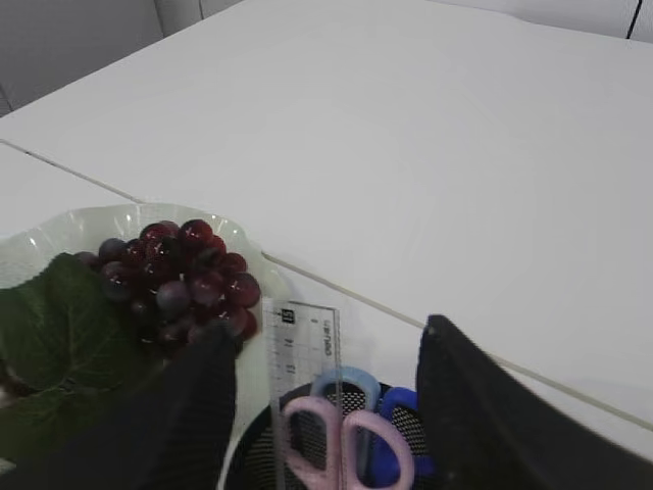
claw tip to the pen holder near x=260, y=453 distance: 87 millimeters.
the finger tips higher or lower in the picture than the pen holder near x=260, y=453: Higher.
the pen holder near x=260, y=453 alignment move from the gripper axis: 23 millimeters left, 77 millimeters down.
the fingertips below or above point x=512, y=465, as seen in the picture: Above.
